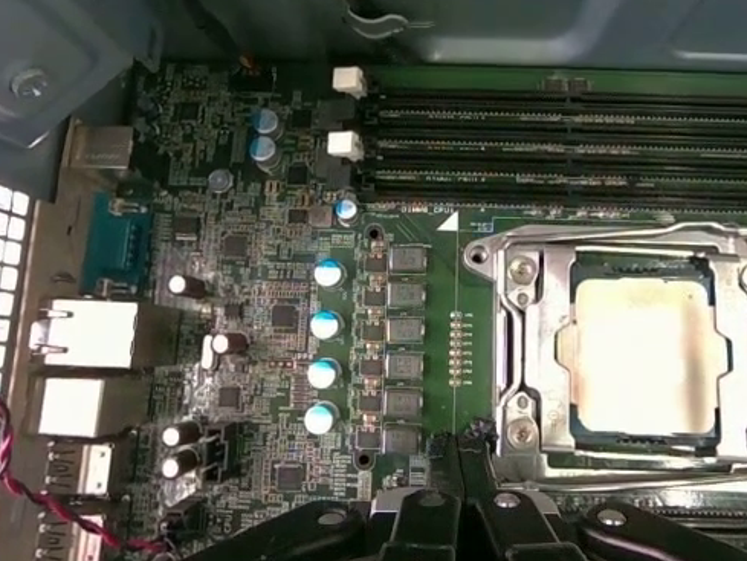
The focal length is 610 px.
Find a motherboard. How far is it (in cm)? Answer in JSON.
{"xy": [242, 306], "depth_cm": 18.4}
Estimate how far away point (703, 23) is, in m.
0.173
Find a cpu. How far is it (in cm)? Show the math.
Position in the image: (648, 352)
Endpoints: (556, 356), (727, 356)
Size in pixels = 727 − 556 = 171 px
True size ≈ 4.9 cm
Depth = focal length × true size / size in pixels = 610 × 4.9 / 171 = 17.5 cm
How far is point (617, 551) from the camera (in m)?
0.099
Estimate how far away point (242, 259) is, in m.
0.188
